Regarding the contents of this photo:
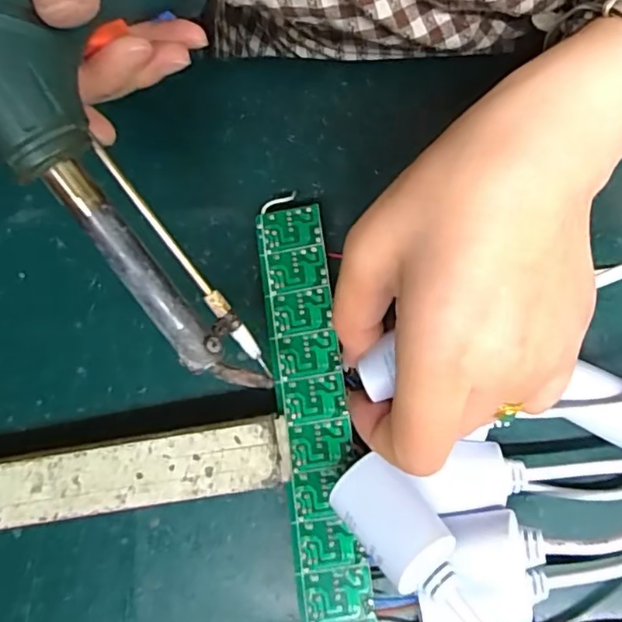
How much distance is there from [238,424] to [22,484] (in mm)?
90

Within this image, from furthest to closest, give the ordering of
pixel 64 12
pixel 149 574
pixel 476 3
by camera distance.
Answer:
1. pixel 149 574
2. pixel 476 3
3. pixel 64 12

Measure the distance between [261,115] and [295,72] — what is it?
1.23 inches

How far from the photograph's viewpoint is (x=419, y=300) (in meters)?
0.174

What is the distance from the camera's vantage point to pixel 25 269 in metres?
0.291

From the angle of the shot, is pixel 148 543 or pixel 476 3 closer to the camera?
pixel 476 3

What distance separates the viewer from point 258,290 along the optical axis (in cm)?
28.1

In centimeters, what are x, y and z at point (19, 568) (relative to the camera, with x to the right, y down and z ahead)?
(-12.2, 10.7, 27.3)

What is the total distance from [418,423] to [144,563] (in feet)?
0.507

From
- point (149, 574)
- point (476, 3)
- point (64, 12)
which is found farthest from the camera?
point (149, 574)

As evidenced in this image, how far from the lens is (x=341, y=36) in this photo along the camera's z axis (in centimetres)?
31.3

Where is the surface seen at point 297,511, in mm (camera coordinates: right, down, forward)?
(-4, 81, 250)

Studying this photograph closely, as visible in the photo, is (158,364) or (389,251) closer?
(389,251)

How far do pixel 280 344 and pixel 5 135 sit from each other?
0.132 m

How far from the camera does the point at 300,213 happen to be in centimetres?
26.3

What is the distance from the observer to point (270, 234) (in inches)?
10.45

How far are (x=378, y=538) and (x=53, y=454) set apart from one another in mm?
137

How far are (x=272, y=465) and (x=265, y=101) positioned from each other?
178mm

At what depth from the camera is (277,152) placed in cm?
28.7

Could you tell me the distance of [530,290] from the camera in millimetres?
175

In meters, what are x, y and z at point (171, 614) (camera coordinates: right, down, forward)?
(-0.057, 0.125, 0.264)

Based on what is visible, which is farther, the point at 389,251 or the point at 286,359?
the point at 286,359

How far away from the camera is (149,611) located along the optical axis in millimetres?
265
